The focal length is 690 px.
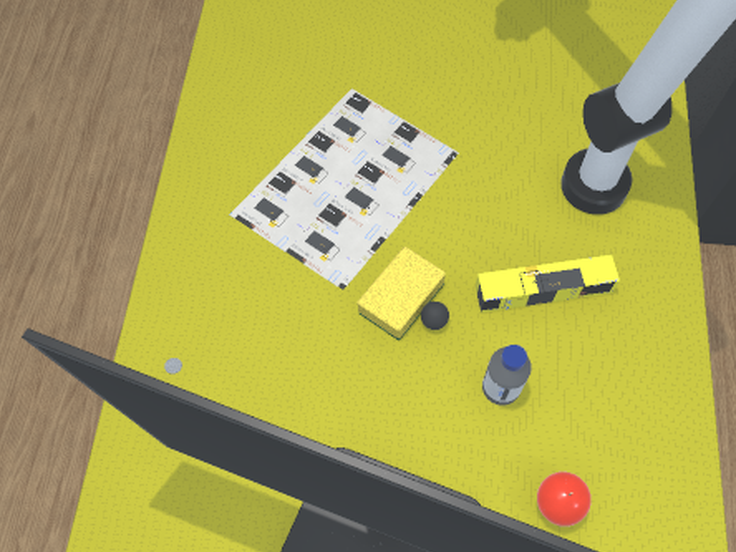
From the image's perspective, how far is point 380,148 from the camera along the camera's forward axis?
1.108m

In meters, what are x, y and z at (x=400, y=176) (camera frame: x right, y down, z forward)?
(0.053, -0.150, 1.082)

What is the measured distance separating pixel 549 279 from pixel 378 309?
0.242 metres

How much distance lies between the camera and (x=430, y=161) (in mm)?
1093

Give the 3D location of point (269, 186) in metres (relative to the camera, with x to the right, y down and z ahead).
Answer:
(-0.145, -0.131, 1.081)

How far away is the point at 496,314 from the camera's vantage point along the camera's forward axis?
968 mm

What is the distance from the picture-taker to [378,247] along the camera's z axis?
1025mm

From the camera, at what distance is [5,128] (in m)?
2.096

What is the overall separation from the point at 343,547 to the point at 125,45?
6.098 feet

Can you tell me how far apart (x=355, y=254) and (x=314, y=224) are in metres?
0.079

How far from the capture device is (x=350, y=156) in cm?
110.2

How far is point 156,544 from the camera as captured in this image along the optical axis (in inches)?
33.22

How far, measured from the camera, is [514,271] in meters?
0.954

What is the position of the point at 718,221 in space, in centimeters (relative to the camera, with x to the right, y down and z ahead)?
(92.0, -14.5, 174.1)

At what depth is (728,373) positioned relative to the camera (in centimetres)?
166.4
